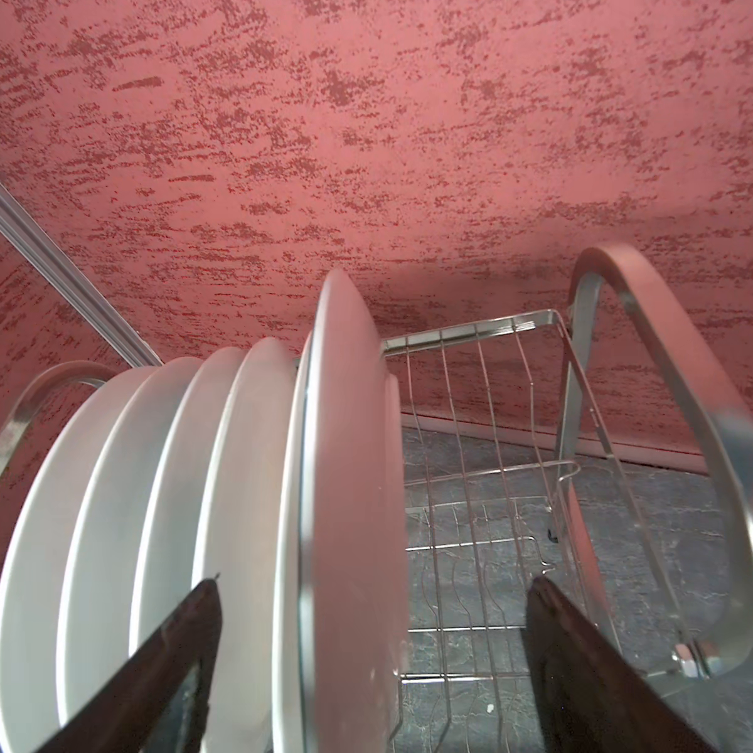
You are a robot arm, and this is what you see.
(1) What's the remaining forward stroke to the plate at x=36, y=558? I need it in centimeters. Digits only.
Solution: 3.2
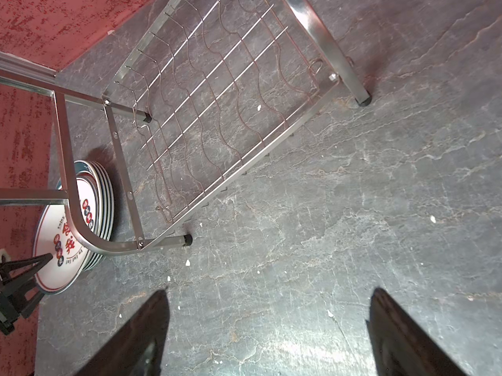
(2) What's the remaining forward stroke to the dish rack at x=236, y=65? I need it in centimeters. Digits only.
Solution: 34.9
